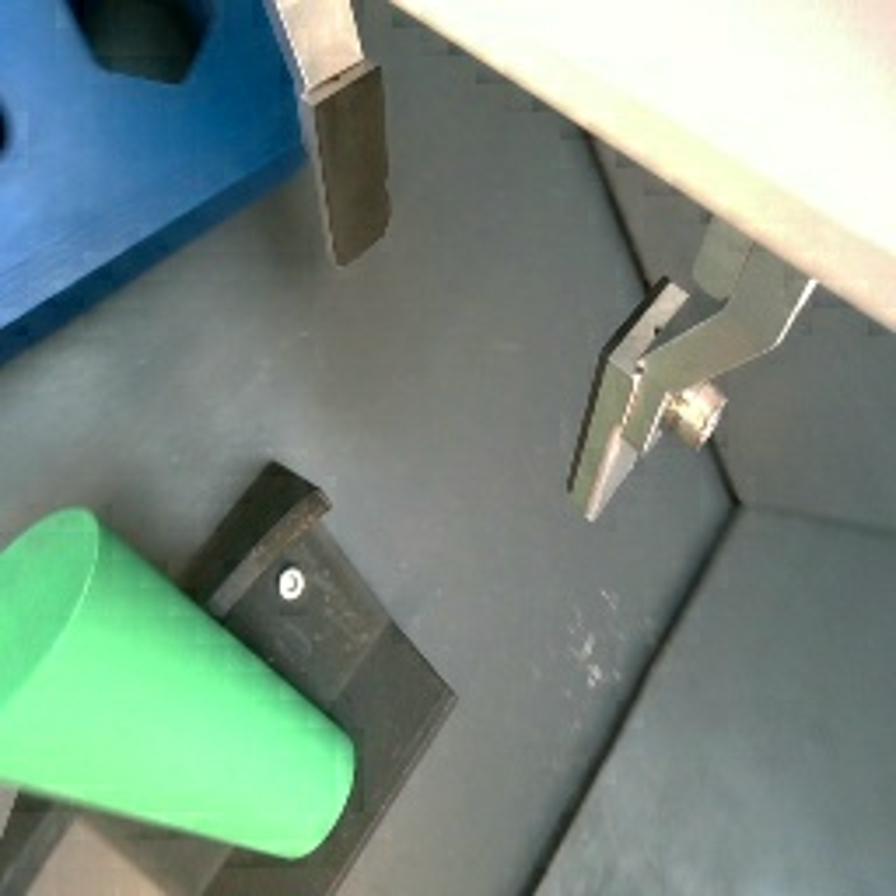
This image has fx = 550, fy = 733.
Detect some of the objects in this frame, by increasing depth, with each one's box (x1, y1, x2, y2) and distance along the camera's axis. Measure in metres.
- green cylinder: [0, 508, 354, 858], 0.114 m
- blue box with holes: [0, 0, 304, 360], 0.158 m
- black plastic holder: [182, 462, 455, 896], 0.226 m

